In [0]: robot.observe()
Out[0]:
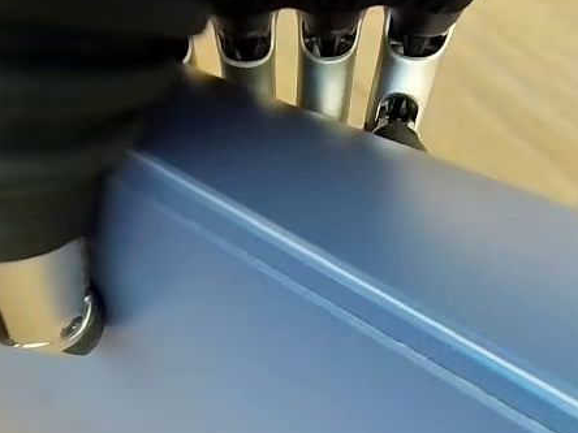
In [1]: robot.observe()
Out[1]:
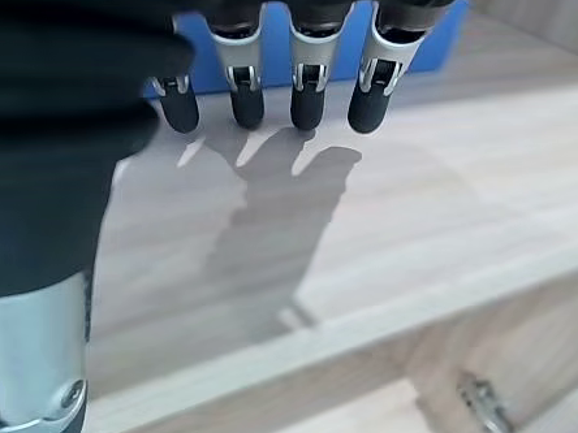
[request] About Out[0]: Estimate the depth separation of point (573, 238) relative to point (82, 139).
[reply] It's 0.025 m deeper.
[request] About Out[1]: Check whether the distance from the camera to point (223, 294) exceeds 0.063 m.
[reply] Yes
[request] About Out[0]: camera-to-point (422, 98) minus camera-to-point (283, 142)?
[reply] 0.036 m farther.
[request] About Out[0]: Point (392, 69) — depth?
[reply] I'd say 0.114 m.
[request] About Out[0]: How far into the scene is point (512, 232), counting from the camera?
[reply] 0.082 m from the camera.
